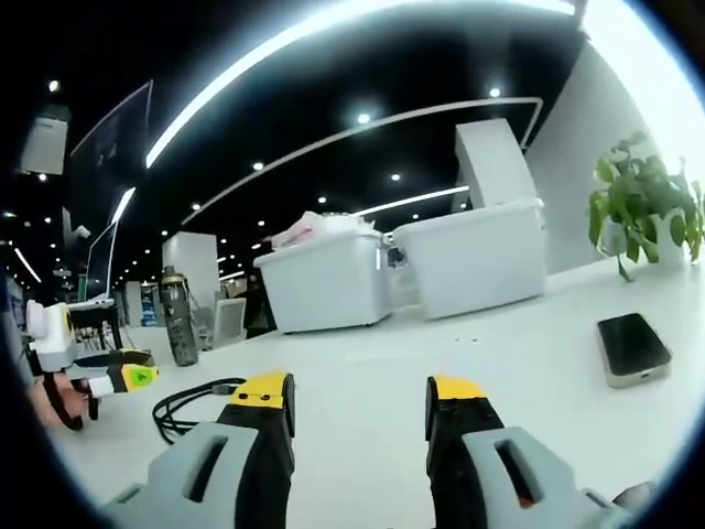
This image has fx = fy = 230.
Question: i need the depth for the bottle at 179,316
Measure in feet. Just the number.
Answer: 1.3

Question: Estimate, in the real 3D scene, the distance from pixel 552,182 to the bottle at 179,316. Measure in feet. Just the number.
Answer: 13.9

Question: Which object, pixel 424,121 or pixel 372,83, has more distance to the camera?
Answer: pixel 424,121

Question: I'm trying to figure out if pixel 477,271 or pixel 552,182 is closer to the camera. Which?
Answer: pixel 477,271

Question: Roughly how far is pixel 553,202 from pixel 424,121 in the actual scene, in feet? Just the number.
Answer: 7.8

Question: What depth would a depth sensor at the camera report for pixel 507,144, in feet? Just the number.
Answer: 7.3

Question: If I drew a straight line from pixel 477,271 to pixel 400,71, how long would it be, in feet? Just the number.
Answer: 8.0

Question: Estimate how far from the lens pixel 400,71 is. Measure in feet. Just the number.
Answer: 5.9

